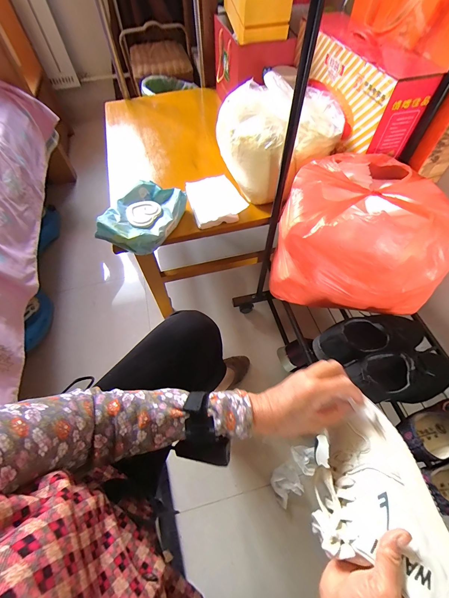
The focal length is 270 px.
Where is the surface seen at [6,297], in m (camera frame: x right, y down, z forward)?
(-0.553, -0.003, 0.674)

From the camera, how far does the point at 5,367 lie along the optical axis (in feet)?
2.014

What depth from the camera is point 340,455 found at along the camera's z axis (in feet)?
1.071

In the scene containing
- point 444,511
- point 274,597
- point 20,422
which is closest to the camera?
point 20,422

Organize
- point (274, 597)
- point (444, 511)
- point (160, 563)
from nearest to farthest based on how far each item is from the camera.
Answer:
1. point (160, 563)
2. point (444, 511)
3. point (274, 597)

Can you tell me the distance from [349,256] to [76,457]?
0.486 m

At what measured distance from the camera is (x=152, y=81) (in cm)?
112.0

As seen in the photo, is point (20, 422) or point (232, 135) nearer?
point (20, 422)

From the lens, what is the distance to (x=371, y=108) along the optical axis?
0.536m

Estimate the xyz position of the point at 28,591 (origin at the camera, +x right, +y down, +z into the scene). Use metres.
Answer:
(-0.099, 0.148, 0.134)

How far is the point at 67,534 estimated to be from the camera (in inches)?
6.95

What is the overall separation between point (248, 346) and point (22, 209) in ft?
2.820

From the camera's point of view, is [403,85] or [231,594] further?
[231,594]

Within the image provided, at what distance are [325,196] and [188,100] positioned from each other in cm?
85.5

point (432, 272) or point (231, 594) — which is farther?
point (231, 594)

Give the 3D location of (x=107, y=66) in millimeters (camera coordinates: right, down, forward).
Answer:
(-640, -1266, 1447)

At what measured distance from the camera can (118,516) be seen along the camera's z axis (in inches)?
11.50

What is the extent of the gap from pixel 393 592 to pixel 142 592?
0.688ft

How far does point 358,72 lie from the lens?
0.546 m

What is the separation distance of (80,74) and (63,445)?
177.3cm

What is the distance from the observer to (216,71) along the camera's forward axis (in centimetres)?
89.2

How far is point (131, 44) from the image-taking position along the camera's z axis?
1.219 m

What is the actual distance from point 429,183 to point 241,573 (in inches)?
37.66
